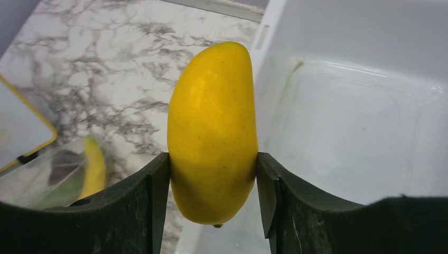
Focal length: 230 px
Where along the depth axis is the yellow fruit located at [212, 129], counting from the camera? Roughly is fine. about 13cm
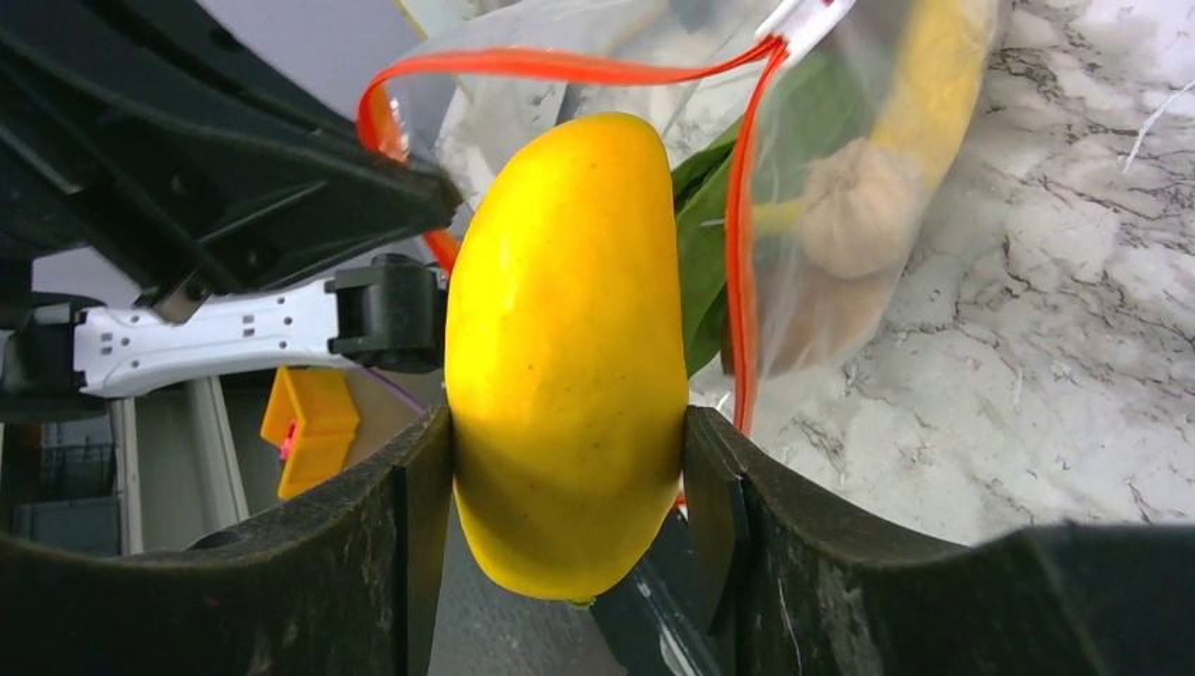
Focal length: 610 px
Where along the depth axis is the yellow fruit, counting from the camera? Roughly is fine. about 13cm
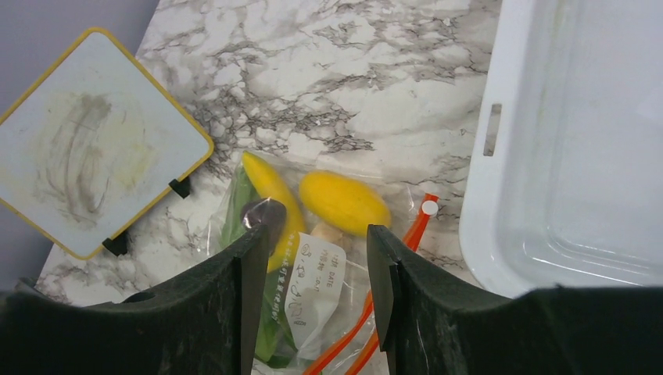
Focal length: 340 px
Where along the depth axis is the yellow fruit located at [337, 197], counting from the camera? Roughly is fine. about 36cm
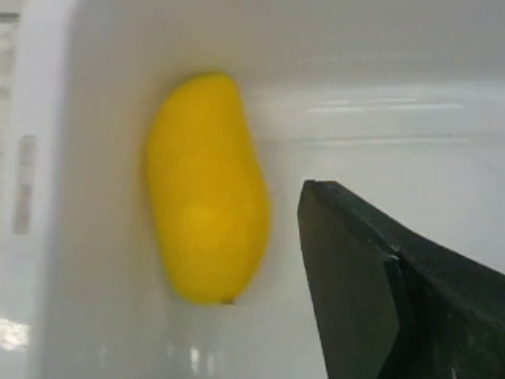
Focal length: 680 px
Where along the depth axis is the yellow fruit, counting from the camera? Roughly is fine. about 35cm
